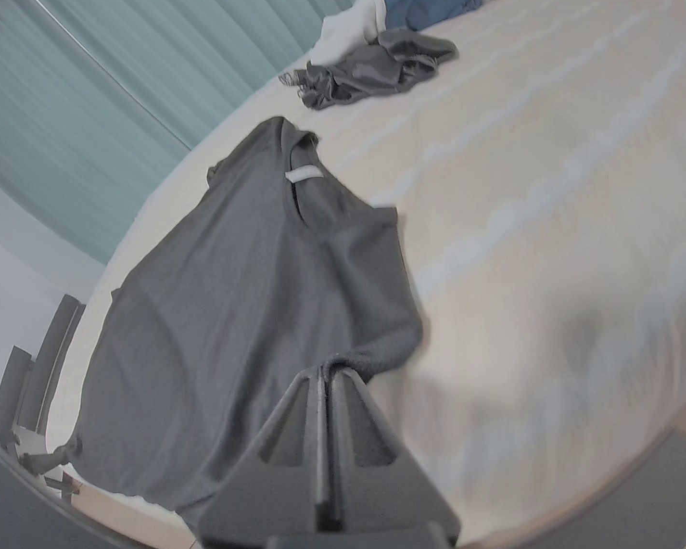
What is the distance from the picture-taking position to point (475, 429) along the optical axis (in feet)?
0.28

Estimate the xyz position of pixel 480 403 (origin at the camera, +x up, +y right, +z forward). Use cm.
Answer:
(-5.1, 5.4, 8.8)

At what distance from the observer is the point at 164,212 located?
1.954ft

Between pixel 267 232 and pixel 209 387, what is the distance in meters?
0.14

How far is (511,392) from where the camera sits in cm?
8.4

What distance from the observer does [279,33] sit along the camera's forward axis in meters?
0.99

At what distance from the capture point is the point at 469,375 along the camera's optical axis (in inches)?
3.76

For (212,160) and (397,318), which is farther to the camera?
(212,160)

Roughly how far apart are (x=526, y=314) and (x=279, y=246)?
0.16 meters

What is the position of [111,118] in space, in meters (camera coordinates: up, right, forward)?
(0.975, -1.502, 1.018)

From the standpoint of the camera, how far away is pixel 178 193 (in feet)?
2.05

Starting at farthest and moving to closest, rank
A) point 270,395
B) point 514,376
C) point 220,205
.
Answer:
point 220,205 > point 270,395 > point 514,376

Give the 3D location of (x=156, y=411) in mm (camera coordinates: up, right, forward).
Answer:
(-128, -161, 175)

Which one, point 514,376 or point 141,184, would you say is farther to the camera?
point 141,184

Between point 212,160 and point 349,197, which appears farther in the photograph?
point 212,160

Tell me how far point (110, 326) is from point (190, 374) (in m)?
0.35

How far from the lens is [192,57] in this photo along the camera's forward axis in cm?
94.9

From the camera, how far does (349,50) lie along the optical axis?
0.29 m

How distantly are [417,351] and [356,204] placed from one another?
10.6cm

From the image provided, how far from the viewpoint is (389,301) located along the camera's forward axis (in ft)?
0.38

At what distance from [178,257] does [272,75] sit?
4.697 feet

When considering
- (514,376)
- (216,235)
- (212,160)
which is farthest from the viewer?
(212,160)

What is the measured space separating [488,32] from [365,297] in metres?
0.38
